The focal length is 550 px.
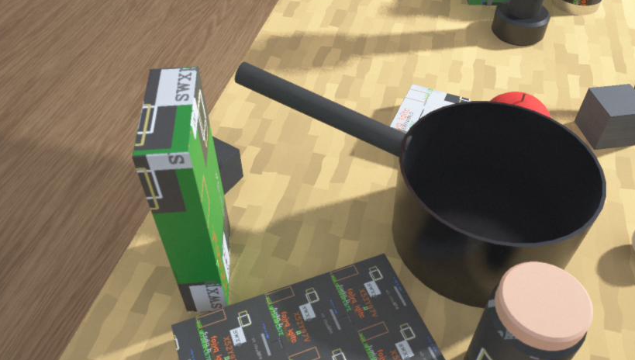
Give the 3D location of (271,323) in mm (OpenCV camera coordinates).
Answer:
(-37, 116, 445)

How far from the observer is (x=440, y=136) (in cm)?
54.0

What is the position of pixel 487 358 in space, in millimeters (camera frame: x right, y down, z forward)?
(117, 123, 380)

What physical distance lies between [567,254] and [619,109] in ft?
0.763

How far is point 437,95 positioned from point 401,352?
316mm

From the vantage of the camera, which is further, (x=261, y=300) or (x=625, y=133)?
(x=625, y=133)

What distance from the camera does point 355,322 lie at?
44.5 cm

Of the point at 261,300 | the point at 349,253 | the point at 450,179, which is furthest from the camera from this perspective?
the point at 450,179

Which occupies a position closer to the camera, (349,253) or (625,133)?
(349,253)

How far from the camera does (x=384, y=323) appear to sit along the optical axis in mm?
444

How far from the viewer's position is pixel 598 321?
47.0cm

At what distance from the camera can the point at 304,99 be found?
19.73 inches

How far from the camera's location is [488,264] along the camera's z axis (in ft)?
1.410

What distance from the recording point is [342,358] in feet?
1.392

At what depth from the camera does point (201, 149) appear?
1.274 feet

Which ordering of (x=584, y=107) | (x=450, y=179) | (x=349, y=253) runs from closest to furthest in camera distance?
(x=349, y=253) → (x=450, y=179) → (x=584, y=107)

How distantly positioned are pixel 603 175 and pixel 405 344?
0.706 ft

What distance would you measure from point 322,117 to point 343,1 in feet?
1.298

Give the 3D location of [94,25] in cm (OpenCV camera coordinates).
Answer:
(-86.4, -59.7, 214.1)

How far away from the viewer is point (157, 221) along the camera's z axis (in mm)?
384

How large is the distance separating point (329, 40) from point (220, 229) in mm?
391

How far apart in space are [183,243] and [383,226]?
21.2 cm

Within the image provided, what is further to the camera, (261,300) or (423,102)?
(423,102)
